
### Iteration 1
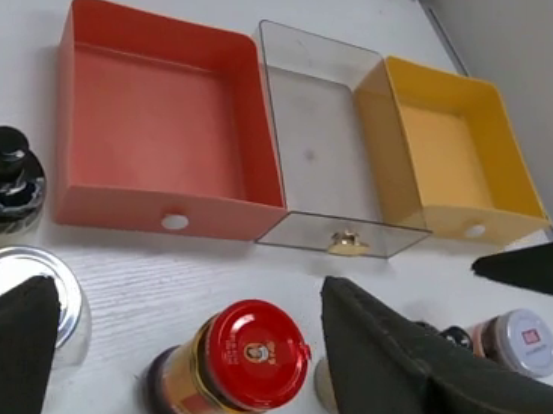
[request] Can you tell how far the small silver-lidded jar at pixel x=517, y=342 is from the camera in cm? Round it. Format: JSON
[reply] {"estimate_cm": 52}

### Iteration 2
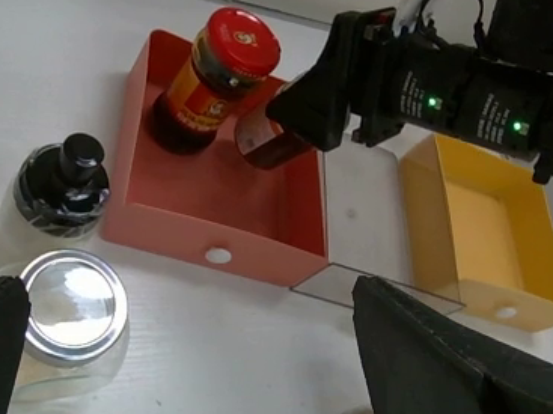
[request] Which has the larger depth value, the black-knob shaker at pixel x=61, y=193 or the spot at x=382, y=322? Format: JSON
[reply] {"estimate": "black-knob shaker at pixel x=61, y=193"}
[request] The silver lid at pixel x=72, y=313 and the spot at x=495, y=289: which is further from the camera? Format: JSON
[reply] {"estimate": "spot at x=495, y=289"}
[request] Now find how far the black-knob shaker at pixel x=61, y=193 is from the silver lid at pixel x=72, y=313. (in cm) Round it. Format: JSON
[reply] {"estimate_cm": 7}

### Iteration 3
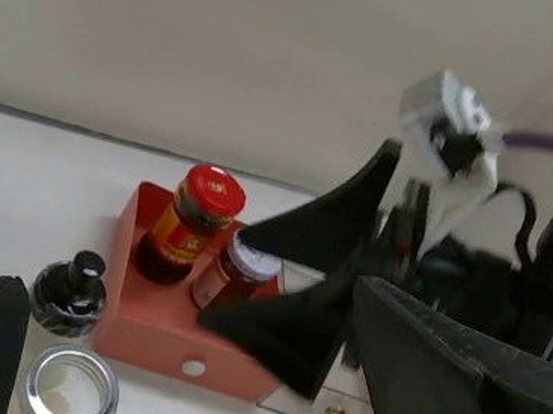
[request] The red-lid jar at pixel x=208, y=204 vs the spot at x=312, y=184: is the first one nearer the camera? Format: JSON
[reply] {"estimate": true}
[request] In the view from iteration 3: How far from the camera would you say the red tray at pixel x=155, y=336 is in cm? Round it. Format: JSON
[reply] {"estimate_cm": 52}
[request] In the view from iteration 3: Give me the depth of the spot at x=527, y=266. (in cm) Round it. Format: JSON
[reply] {"estimate_cm": 30}
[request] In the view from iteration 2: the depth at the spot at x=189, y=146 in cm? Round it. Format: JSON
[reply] {"estimate_cm": 54}
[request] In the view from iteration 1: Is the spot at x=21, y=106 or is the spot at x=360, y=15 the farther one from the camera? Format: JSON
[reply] {"estimate": "spot at x=360, y=15"}
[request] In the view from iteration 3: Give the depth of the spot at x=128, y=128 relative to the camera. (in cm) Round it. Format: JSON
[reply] {"estimate_cm": 77}
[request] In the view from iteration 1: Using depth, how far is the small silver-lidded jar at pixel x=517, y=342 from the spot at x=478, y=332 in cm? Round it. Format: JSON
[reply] {"estimate_cm": 4}
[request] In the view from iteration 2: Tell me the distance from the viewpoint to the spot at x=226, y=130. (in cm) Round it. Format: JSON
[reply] {"estimate_cm": 60}
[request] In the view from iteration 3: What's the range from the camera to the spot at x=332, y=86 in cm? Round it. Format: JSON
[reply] {"estimate_cm": 83}
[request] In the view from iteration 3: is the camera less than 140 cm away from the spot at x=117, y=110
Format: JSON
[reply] {"estimate": true}
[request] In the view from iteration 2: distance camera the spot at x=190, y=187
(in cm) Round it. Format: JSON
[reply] {"estimate_cm": 54}
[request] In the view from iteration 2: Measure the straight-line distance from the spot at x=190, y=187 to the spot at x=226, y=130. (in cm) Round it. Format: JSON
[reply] {"estimate_cm": 9}
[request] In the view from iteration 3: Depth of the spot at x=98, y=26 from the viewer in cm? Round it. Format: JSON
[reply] {"estimate_cm": 65}
